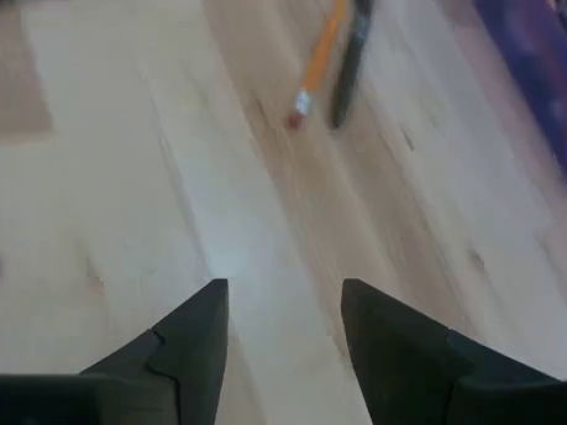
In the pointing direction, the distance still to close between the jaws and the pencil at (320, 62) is fifteen centimetres.
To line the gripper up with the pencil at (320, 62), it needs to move three centimetres right.
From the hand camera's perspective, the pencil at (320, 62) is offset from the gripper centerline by six centimetres up.
